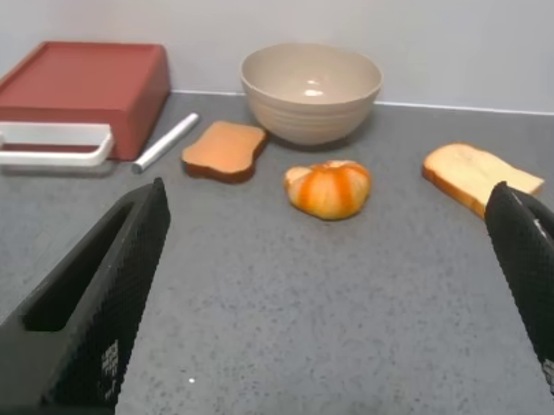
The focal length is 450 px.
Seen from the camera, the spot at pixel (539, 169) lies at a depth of 60.8 cm.
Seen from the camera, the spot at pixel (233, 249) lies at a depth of 48.8 cm.
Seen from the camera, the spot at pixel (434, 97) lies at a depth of 73.4 cm.
